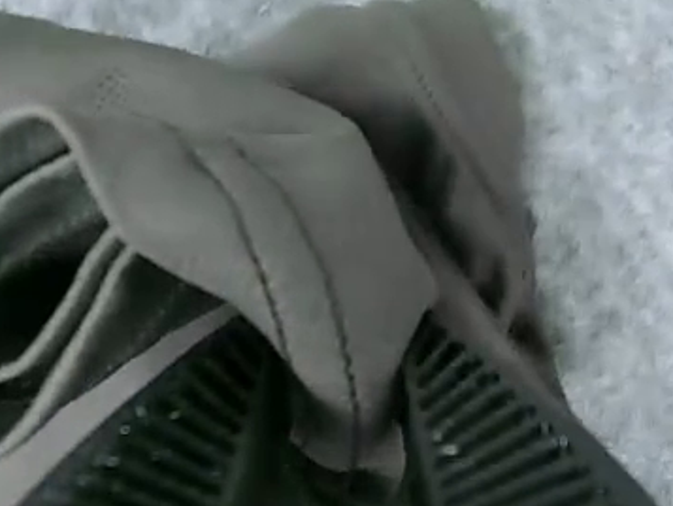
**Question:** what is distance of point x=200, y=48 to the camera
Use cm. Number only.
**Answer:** 21.4

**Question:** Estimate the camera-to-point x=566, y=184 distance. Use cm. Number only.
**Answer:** 21.6

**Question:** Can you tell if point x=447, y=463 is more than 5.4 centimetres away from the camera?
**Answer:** yes

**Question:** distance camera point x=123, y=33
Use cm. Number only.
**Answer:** 21.7

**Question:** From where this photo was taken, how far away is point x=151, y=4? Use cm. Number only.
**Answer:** 21.5

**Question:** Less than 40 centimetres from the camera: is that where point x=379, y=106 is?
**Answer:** yes

